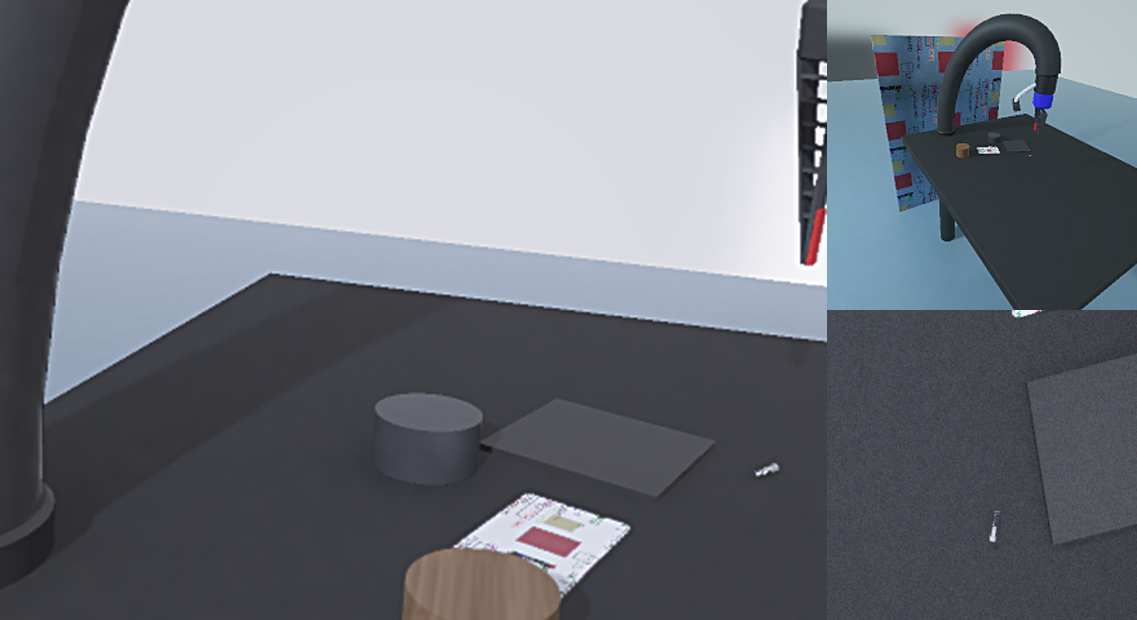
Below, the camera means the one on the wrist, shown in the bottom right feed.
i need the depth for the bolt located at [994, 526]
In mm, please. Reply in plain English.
The camera is separated from the bolt located at [994, 526] by 228 mm.
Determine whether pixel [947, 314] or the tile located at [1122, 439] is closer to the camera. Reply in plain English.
Weighing pixel [947, 314] against the tile located at [1122, 439] for camera distance, the nearer is pixel [947, 314].
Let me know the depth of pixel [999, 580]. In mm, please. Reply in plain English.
From the lens, pixel [999, 580] is about 240 mm away.
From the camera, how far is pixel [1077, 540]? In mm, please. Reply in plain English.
Pixel [1077, 540] has a depth from the camera of 246 mm.
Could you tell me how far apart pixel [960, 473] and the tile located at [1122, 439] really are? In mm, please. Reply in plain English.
The distance separating pixel [960, 473] and the tile located at [1122, 439] is roughly 96 mm.
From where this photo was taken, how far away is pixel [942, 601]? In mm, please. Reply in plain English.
Measured from the camera, pixel [942, 601] is 235 mm away.
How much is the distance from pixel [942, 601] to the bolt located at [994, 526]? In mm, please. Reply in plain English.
distance from pixel [942, 601] to the bolt located at [994, 526] is roughly 61 mm
